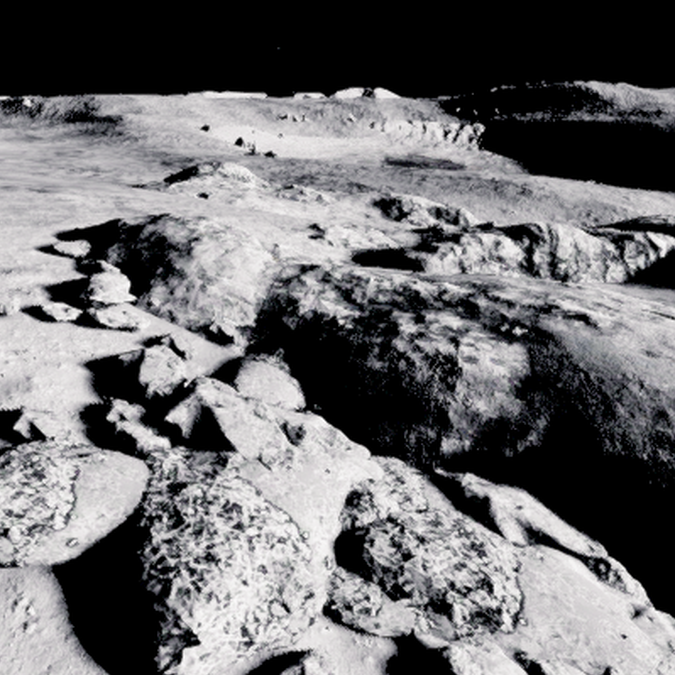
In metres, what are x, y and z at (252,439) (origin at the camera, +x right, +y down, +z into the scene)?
(-0.87, 1.04, 5.35)

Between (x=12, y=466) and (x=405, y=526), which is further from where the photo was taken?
(x=405, y=526)

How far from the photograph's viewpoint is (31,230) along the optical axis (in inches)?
438

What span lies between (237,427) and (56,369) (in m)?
2.46

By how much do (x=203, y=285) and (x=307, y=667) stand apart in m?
6.92

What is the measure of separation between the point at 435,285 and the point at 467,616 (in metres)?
6.93

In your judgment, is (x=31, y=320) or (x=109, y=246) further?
(x=109, y=246)

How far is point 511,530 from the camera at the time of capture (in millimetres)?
5757

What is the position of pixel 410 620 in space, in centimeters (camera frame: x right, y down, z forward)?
(58, 231, 428)

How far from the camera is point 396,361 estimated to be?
7588mm

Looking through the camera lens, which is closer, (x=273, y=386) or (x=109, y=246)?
(x=273, y=386)

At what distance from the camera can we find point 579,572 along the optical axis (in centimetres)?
557

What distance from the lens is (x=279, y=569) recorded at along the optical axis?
13.2 ft

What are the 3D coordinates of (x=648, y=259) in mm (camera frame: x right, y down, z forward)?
(11592, -2792, 21897)

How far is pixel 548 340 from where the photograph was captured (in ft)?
27.5

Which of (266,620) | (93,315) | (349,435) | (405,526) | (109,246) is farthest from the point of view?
(109,246)

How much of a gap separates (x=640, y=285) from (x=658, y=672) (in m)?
18.4

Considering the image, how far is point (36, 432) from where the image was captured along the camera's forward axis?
473cm

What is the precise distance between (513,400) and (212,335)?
4.59 meters

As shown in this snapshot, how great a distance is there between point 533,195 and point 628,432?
4735 cm

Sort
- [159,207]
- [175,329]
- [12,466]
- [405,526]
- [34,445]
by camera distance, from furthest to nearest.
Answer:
[159,207] → [175,329] → [405,526] → [34,445] → [12,466]

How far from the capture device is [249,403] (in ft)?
19.2

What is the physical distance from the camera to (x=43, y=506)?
150 inches
